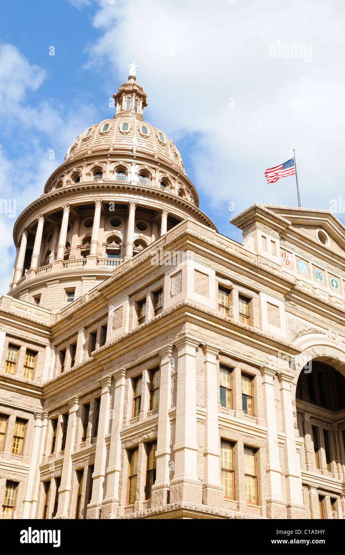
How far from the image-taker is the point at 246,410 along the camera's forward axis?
100 feet

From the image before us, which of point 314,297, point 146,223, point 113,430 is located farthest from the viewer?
point 146,223

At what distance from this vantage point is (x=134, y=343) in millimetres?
32344

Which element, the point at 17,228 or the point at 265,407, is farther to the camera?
the point at 17,228

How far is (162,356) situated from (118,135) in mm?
48210

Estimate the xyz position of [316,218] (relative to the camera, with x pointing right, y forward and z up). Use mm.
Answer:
(9212, 40938, 3810)

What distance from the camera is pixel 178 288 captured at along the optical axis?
31.1 meters

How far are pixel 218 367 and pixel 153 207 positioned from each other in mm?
37316

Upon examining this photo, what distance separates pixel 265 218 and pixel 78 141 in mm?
44842

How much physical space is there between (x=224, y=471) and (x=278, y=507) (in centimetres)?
302

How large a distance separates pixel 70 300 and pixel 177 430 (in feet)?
108

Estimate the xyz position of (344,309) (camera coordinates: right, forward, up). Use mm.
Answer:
(10865, 40219, -2029)

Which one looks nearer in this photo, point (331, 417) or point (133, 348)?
point (133, 348)

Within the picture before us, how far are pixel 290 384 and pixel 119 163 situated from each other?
42.8 meters

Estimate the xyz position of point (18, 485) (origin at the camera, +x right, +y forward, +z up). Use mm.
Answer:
(-8717, 36125, -11808)

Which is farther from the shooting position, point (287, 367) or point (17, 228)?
point (17, 228)

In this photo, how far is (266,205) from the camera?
38.0 meters

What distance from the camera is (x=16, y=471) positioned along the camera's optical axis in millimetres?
36219

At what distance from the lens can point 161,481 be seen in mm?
26516

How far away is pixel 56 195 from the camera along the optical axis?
65.6 meters

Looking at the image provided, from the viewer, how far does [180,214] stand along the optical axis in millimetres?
66562

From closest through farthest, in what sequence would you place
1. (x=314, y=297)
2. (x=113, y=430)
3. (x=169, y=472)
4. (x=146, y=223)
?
1. (x=169, y=472)
2. (x=113, y=430)
3. (x=314, y=297)
4. (x=146, y=223)

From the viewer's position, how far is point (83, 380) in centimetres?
3616
